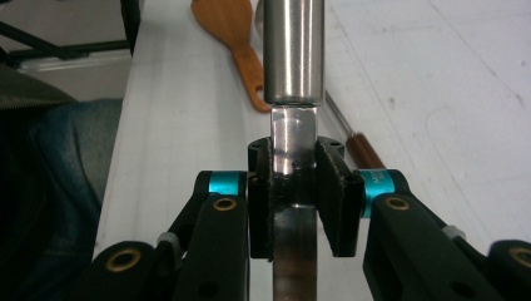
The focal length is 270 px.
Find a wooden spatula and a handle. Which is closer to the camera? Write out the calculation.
Wooden spatula: at (223, 15), depth ≈ 33.8 cm
Handle: at (363, 156), depth ≈ 20.7 cm
Compare the depths: 20.7 < 33.8
Closer: handle
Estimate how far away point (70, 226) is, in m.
0.274
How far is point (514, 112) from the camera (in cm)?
24.6
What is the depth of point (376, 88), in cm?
26.8
